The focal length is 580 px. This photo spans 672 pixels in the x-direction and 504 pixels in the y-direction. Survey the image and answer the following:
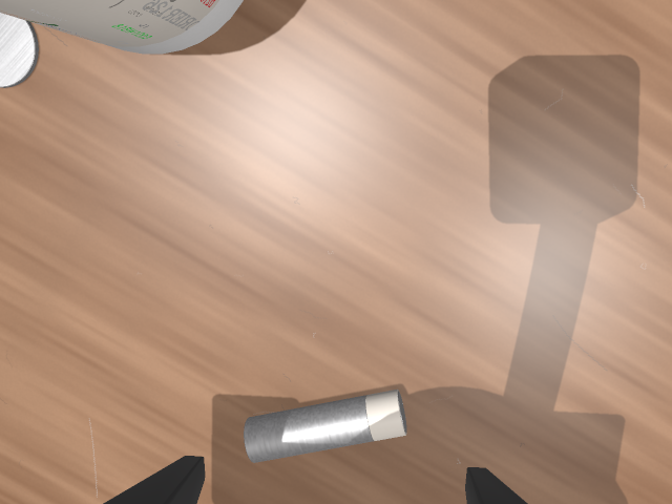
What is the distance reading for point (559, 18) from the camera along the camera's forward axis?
16.1 cm

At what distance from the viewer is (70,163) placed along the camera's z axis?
7.32 inches

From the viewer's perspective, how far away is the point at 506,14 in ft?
0.53

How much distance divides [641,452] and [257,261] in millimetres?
138

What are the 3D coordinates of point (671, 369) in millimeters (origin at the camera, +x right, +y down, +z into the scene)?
(106, 37, 177)

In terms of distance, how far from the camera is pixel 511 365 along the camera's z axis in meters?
0.18

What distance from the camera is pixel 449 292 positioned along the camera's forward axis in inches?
7.10

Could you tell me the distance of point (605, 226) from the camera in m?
0.17

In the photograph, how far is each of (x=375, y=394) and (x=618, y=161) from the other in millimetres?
102

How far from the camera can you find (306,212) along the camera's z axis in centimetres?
18.1

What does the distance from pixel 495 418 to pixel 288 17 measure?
0.14m

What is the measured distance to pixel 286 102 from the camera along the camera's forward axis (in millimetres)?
175

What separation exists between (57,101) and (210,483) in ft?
0.44

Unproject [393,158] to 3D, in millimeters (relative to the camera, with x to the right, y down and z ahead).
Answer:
(17, -28, 174)

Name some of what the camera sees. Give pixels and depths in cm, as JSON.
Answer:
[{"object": "battery", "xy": [324, 426], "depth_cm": 17.9}]
